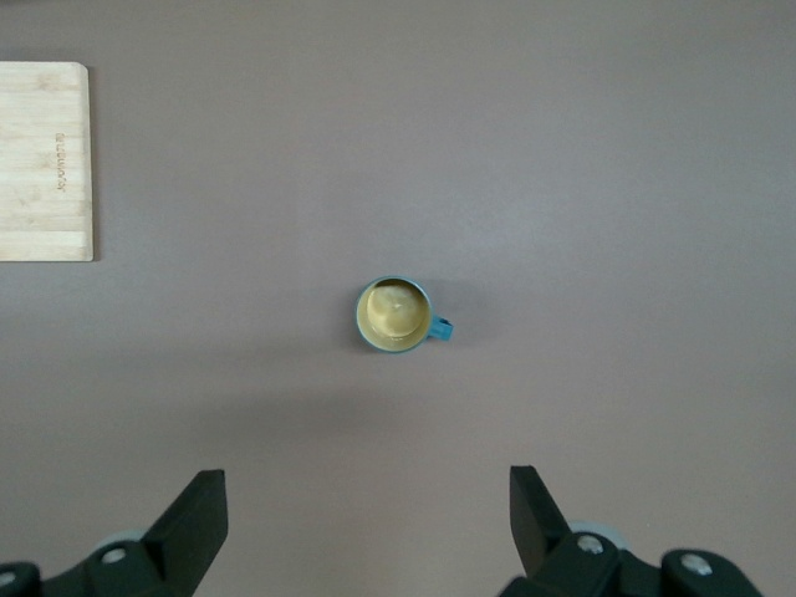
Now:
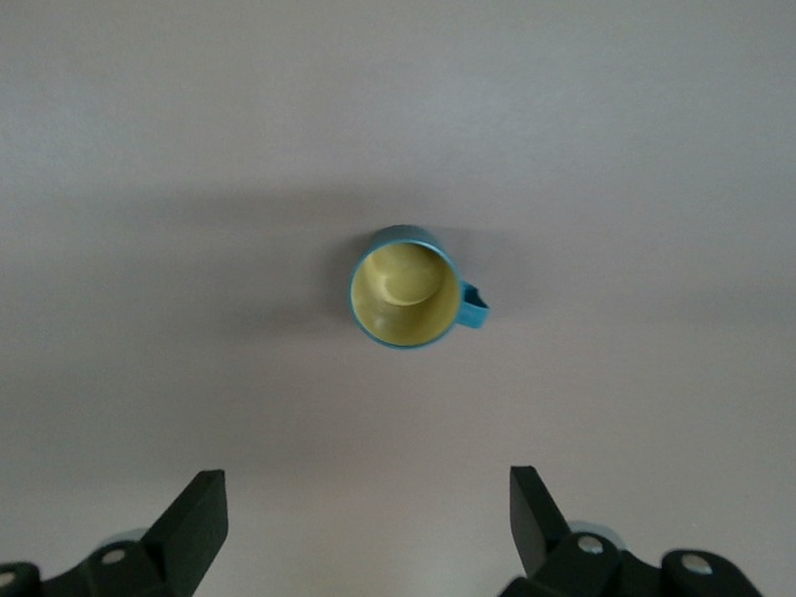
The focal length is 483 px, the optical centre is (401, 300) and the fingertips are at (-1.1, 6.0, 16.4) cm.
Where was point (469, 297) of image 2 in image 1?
[440, 321]
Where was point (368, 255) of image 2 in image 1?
[368, 289]
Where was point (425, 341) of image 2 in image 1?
[409, 348]
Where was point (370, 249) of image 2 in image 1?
[369, 285]
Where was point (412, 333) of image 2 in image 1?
[400, 340]
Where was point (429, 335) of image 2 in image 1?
[411, 344]
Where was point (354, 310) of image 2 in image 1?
[358, 321]
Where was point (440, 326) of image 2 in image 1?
[419, 338]
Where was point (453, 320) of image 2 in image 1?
[427, 332]
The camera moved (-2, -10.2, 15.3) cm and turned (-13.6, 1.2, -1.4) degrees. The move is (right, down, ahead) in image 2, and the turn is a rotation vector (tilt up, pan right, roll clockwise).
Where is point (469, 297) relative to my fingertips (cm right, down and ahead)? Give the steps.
Match in image 1: (440, 321)
Lens distortion: small
Corrected for the turn = (440, 321) rotated by (13.6, -1.2, 1.4) degrees = (431, 206)
Parallax in y = 206 - 297 = -91 px
Pixels from centre = 206 - 300 = -94 px
Depth = (focal length * move down - pixels from centre * move ahead) / parallax = (483 * (-10.2) - (-94) * 15.3) / (-91) = (-4926.6 - (-1438.2)) / (-91) = -3488.4 / (-91) = 38.3 cm
Right of the camera = (x - centre x) * depth / focal length = (469 - 401) * 38.3 / 483 = 5.4 cm
Down from the camera = (y - centre y) * depth / focal length = (297 - 300) * 38.3 / 483 = -0.2 cm
Offset = (right, down, depth) - fingertips = (5.4, -0.2, 38.3) - (-1.1, 6.0, 16.4) = (6.5, -6.2, 21.9) cm
Between the fingers? no
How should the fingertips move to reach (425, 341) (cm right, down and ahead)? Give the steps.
Match in image 1: (409, 348)
Lens distortion: small
Corrected for the turn = (409, 348) rotated by (13.6, -1.2, 1.4) degrees = (399, 233)
Parallax in y = 233 - 341 = -108 px
Pixels from centre = 233 - 300 = -67 px
Depth = (focal length * move down - pixels from centre * move ahead) / parallax = (483 * (-10.2) - (-67) * 15.3) / (-108) = (-4926.6 - (-1025.1)) / (-108) = -3901.5 / (-108) = 36.1 cm
Right of the camera = (x - centre x) * depth / focal length = (425 - 401) * 36.1 / 483 = 1.8 cm
Down from the camera = (y - centre y) * depth / focal length = (341 - 300) * 36.1 / 483 = 3.1 cm
Offset = (right, down, depth) - fingertips = (1.8, 3.1, 36.1) - (-1.1, 6.0, 16.4) = (2.9, -2.9, 19.7) cm
Between the fingers? no
